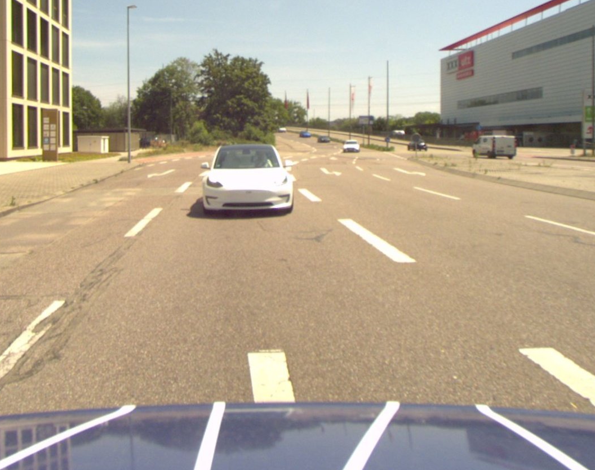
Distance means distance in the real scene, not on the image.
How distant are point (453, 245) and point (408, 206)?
436 centimetres

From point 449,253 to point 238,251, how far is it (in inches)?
116

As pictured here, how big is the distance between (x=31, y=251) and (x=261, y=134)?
6514cm

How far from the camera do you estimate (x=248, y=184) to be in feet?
33.9

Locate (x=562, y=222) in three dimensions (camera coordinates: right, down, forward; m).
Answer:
(4.85, -0.35, 10.64)

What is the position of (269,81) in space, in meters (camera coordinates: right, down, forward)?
(-4.52, -22.44, 72.87)

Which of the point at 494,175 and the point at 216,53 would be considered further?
the point at 216,53

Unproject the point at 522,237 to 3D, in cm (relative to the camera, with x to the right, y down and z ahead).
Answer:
(348, -4, 899)

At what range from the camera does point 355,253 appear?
305 inches

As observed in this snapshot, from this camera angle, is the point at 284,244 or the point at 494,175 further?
the point at 494,175

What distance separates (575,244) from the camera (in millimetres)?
8426

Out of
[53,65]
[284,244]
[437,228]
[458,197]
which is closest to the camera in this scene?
[284,244]

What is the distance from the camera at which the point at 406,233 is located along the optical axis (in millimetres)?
9170

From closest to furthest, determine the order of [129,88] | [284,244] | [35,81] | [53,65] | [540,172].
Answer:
[284,244] → [540,172] → [129,88] → [35,81] → [53,65]

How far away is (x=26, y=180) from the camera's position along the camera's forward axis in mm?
19175

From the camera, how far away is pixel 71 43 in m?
41.7

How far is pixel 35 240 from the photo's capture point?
8740mm

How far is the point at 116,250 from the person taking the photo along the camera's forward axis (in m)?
7.83

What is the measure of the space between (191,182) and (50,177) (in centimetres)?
698

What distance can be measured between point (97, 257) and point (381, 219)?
5614 mm

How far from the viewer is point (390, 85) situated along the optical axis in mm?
65531

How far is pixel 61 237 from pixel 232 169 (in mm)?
4764

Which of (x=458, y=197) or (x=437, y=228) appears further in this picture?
(x=458, y=197)
